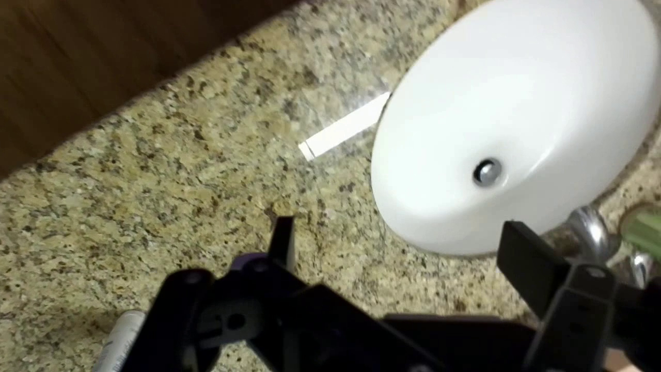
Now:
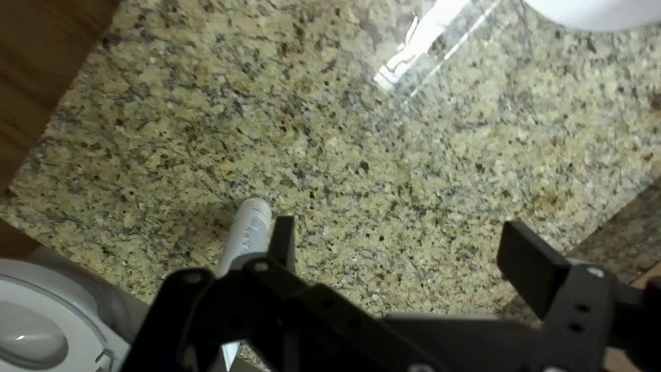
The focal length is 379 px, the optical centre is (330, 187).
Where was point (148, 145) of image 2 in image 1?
[50, 252]
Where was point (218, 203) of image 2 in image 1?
[101, 309]
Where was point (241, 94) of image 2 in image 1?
[151, 233]
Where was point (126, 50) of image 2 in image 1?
[57, 178]
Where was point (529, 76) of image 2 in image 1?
[378, 271]
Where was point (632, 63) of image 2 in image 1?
[447, 279]
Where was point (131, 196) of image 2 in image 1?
[17, 288]
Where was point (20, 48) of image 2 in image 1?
out of view
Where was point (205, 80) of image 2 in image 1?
[122, 216]
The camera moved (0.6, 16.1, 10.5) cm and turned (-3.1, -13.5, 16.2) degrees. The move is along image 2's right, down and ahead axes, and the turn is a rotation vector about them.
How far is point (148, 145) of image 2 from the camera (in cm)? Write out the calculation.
Same point in image 1: (50, 252)
Lens distortion: small
With the camera's turn undone = (50, 252) rotated by (3.1, 13.5, -16.2) degrees = (192, 279)
Parallax in y = 279 - 145 = 134 px
Pixels from centre = 279 - 187 = 92 px
Depth = (focal length * move down - pixels from centre * move ahead) / parallax = (379 * 16.1 - 92 * 10.5) / 134 = (6101.9 - 966) / 134 = 5135.9 / 134 = 38.3 cm
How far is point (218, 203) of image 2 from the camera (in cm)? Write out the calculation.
Same point in image 1: (101, 309)
Lens distortion: small
With the camera's turn undone = (101, 309) rotated by (3.1, 13.5, -16.2) degrees = (245, 317)
Parallax in y = 317 - 203 = 114 px
Pixels from centre = 317 - 187 = 130 px
Depth = (focal length * move down - pixels from centre * move ahead) / parallax = (379 * 16.1 - 130 * 10.5) / 114 = (6101.9 - 1365) / 114 = 4736.9 / 114 = 41.6 cm
